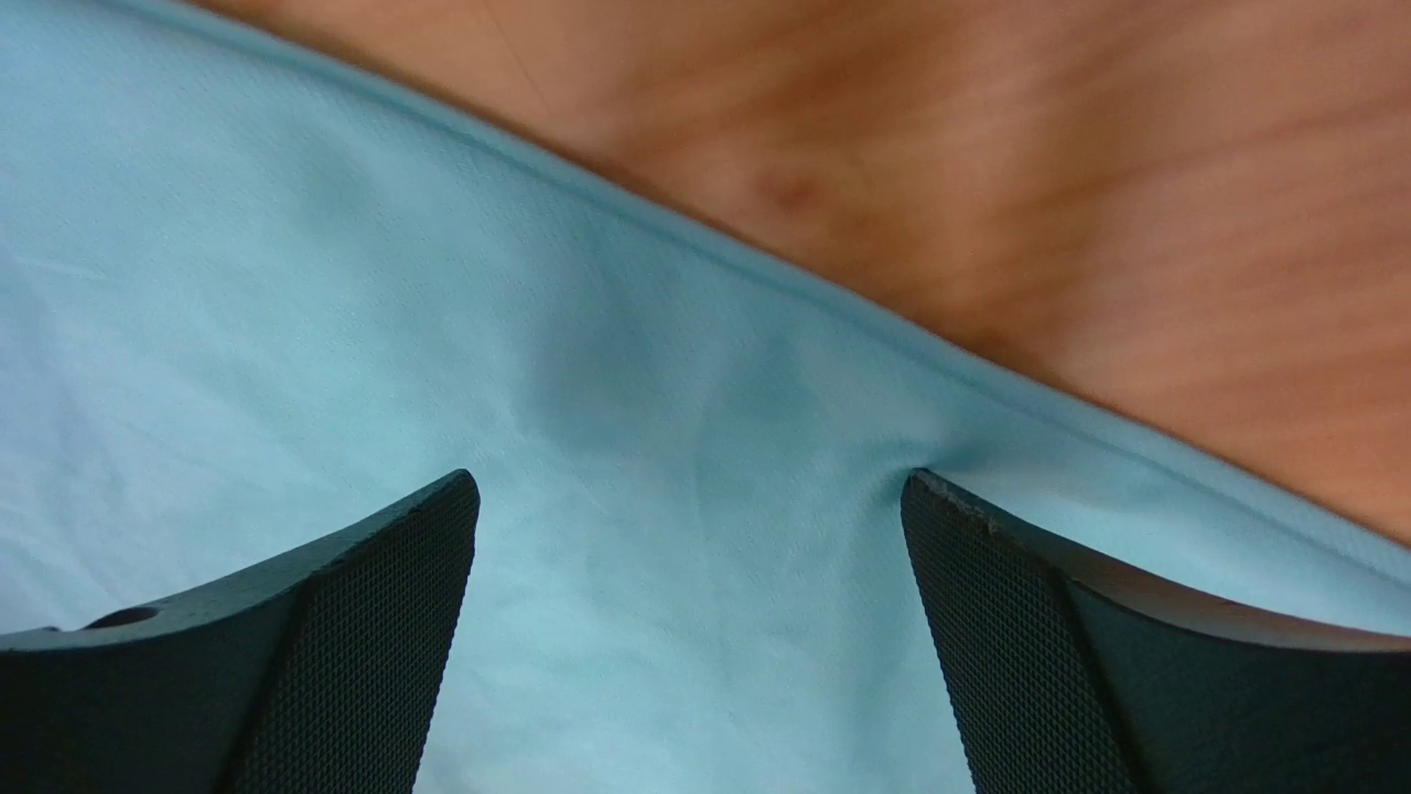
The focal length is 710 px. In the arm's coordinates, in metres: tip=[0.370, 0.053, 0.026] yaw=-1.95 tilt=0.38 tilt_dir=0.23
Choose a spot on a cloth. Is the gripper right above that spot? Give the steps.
Cloth: pixel (340, 301)
Where the gripper would land: (706, 443)
Offset right in the image ≈ -0.085 m
Offset up in the image ≈ 0.026 m
Image right, in the arm's axes = (cos(yaw), sin(yaw)) = (cos(-1.95), sin(-1.95)) = (-0.370, -0.929)
Image up, in the arm's axes = (-sin(yaw), cos(yaw)) = (0.929, -0.370)
Move = offset right × image right + offset up × image up = -0.085 × (-0.370, -0.929) + 0.026 × (0.929, -0.370) = (0.056, 0.069) m
Goal = tip + move = (0.370, 0.053) + (0.056, 0.069) = (0.426, 0.122) m
Length of the move = √(0.056² + 0.069²) = 0.089 m
Lined up (within 0.02 m)? 0.089 ≥ 0.02, so no
